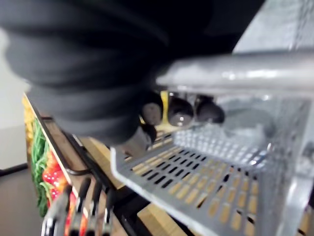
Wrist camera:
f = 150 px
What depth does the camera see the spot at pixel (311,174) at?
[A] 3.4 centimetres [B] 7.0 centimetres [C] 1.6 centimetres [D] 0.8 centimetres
B
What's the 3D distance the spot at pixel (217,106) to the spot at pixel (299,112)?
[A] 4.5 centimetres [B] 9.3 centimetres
A
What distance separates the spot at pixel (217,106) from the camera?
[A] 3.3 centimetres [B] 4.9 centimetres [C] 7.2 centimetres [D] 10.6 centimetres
D
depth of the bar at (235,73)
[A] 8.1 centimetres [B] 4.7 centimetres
B
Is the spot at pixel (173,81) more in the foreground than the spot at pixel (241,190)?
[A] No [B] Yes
B
